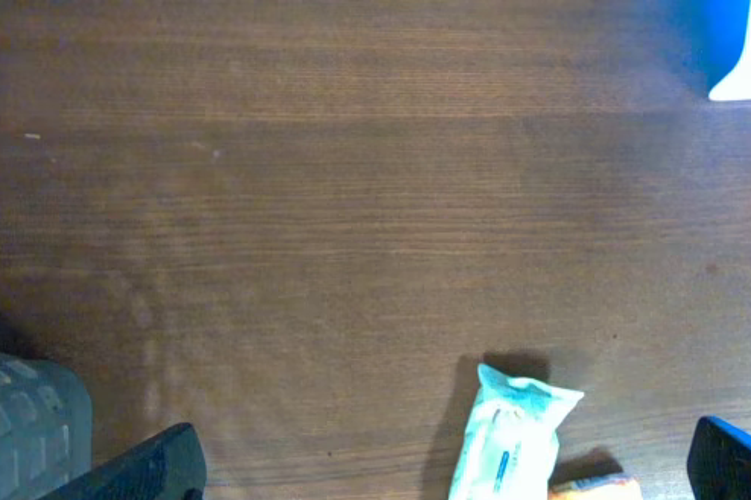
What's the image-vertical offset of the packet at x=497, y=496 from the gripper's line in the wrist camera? 22.1 cm down.
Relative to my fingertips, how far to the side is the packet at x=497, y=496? 3.4 cm to the right.
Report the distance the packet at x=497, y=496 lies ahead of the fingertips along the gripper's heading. Approximately 17.2 cm.
